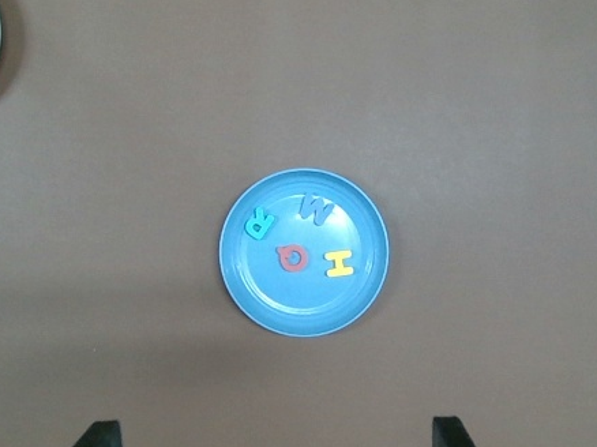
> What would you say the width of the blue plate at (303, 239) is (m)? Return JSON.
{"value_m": 0.196}
